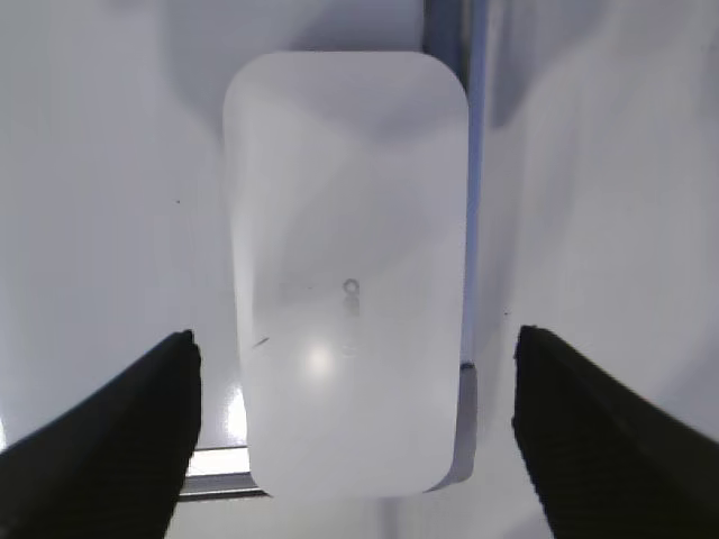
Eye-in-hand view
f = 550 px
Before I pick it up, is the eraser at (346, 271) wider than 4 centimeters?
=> yes
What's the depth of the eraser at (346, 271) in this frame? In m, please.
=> From where the picture was taken, the eraser at (346, 271) is about 0.143 meters away.
